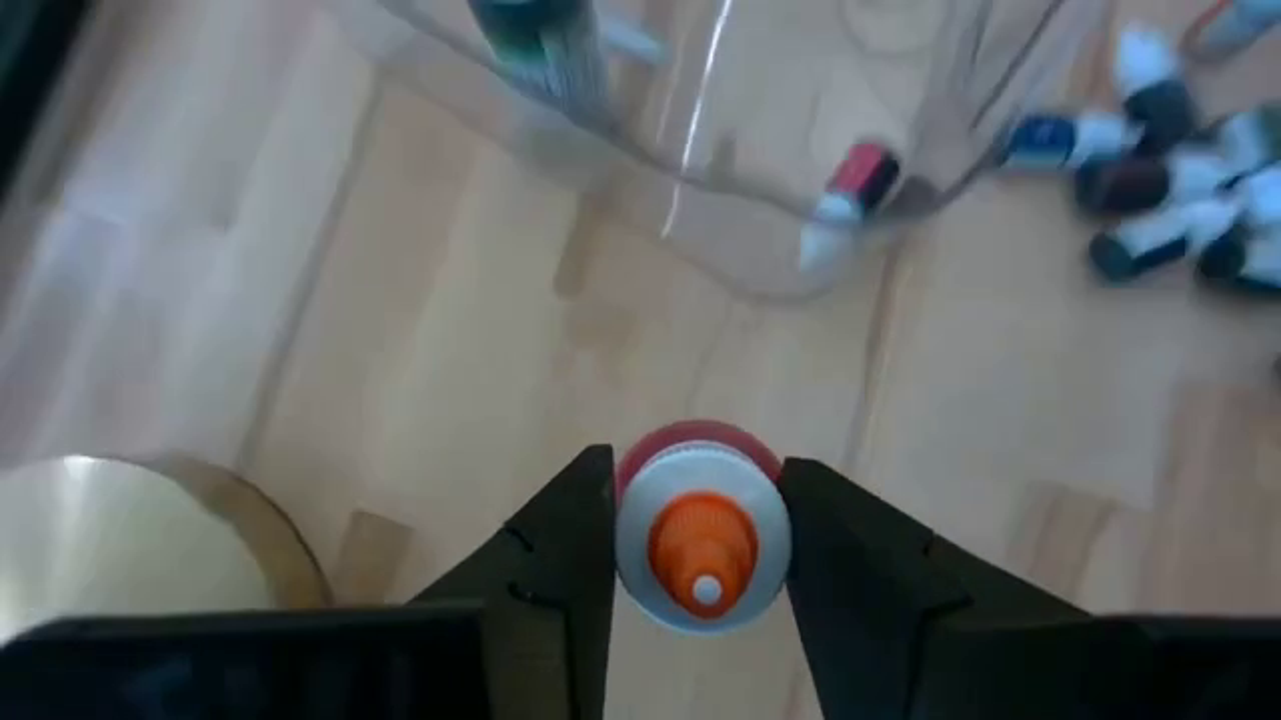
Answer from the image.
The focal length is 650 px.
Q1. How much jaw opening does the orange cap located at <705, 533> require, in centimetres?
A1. Around 1.5 centimetres across.

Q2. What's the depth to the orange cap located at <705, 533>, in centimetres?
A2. Looks like 8.8 centimetres.

